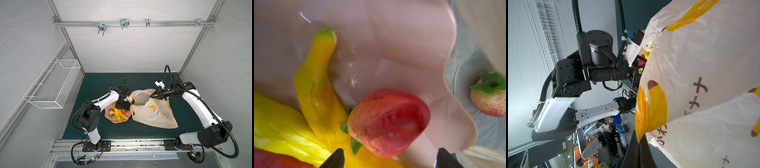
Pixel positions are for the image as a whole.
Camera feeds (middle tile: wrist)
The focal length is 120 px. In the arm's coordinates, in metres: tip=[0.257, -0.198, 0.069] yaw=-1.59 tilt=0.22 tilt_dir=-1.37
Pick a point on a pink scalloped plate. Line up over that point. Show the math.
Pink scalloped plate: pixel (387, 32)
Where the gripper would land: (389, 157)
Gap right in the picture ≈ 0.002 m
Gap up in the picture ≈ 0.086 m
Picture right, in the arm's axes = (cos(yaw), sin(yaw)) = (cos(-1.59), sin(-1.59)) = (-0.019, -1.000)
Picture up, in the arm's axes = (-sin(yaw), cos(yaw)) = (1.000, -0.019)
Move = gap right · picture right + gap up · picture up = 0.002 · (-0.019, -1.000) + 0.086 · (1.000, -0.019) = (0.086, -0.004) m
New position = tip + move = (0.257, -0.198) + (0.086, -0.004) = (0.343, -0.202) m
Length of the move = √(0.086² + (-0.004)²) = 0.086 m
Already lined up (within 0.02 m)? 0.086 ≥ 0.02, so no
